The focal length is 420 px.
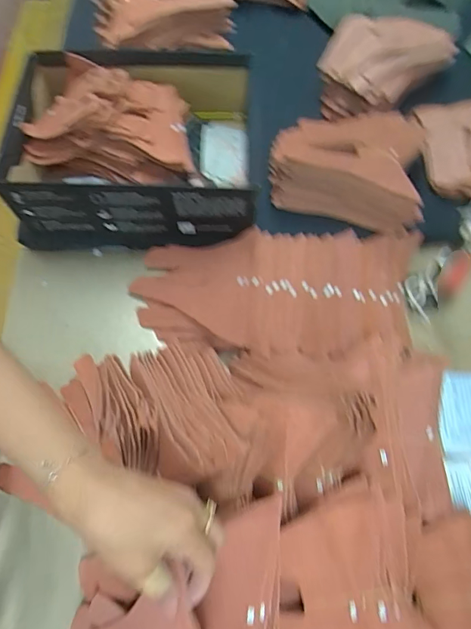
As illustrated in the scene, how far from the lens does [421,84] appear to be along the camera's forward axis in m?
0.723

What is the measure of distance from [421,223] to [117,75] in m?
0.491

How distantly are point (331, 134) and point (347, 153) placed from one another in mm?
40

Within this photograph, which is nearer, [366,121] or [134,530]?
[134,530]

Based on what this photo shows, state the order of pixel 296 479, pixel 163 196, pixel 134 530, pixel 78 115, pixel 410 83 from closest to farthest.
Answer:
pixel 134 530 → pixel 296 479 → pixel 163 196 → pixel 78 115 → pixel 410 83

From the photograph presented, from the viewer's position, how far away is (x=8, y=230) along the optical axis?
1.547 metres

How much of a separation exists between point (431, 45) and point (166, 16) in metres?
0.422

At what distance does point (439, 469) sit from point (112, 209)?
20.06 inches

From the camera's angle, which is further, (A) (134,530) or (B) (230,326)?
(B) (230,326)

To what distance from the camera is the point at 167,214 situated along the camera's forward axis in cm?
56.9

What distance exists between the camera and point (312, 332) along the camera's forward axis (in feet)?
1.795

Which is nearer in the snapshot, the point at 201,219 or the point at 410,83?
the point at 201,219

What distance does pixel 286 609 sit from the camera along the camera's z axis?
1.341ft

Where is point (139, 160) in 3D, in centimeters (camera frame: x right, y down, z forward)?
(-13.8, -22.1, 60.6)

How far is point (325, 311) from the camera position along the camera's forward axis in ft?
1.847

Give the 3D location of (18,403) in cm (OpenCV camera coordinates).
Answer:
(-15.2, 6.2, 29.4)

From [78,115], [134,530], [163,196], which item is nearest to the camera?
[134,530]

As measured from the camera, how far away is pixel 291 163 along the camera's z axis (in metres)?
0.584

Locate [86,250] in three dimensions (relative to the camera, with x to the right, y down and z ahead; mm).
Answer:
(-227, -97, 642)

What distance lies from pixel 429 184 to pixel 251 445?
50.2 centimetres

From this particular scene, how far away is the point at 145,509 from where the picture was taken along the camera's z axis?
0.960 ft

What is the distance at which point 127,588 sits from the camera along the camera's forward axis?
0.403m

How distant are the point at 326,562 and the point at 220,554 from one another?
3.94 inches
